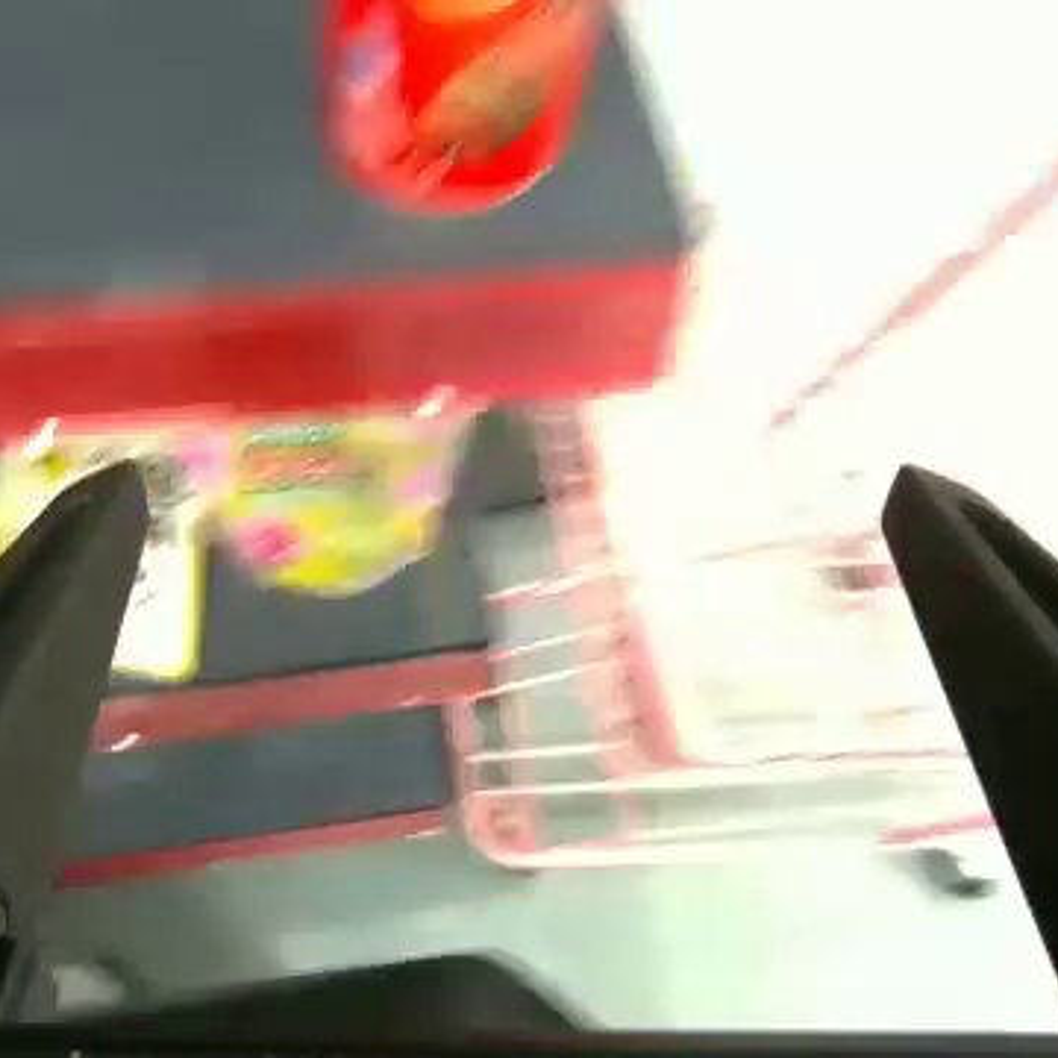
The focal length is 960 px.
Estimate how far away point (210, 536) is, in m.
0.646
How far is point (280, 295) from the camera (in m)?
0.256
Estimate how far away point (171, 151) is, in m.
0.267
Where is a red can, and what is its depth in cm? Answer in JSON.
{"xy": [456, 72], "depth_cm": 22.8}
